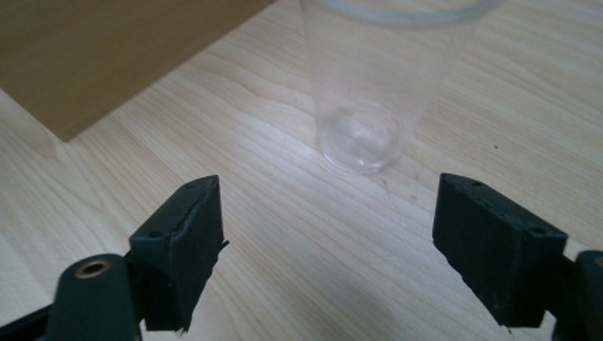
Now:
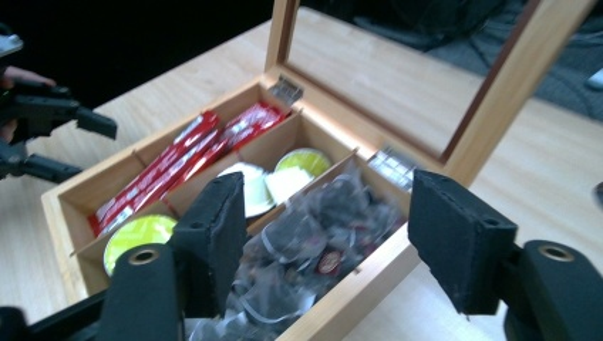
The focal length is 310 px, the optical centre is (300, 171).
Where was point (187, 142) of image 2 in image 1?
out of view
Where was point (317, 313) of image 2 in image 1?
out of view
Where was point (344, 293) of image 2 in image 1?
out of view
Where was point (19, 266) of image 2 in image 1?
out of view
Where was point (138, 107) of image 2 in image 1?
out of view
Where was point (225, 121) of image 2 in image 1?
out of view
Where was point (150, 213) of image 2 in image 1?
out of view
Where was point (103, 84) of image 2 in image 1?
out of view
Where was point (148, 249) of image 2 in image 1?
on the gripper
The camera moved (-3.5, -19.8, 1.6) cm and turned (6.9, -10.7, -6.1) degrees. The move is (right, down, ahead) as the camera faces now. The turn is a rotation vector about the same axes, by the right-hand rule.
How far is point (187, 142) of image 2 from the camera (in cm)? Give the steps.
In image 1: out of view, so can't triangulate
Estimated depth ≈ 27.8 cm
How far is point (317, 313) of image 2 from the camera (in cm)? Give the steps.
In image 1: out of view, so can't triangulate
Estimated depth ≈ 17.0 cm
